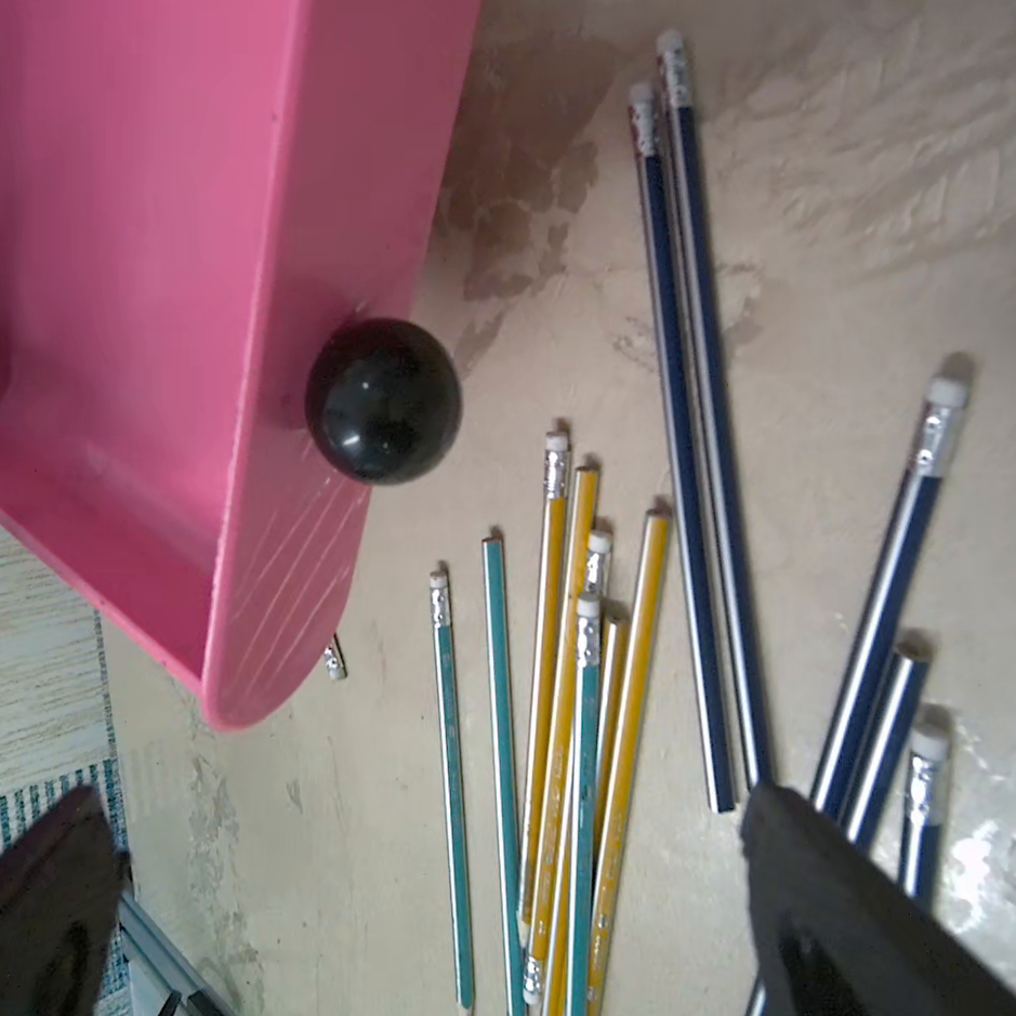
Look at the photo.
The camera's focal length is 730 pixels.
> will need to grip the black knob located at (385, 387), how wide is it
Maybe 3.0 cm.
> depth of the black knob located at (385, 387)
Looks like 13.6 cm.
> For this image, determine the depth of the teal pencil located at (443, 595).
29.6 cm, roughly.
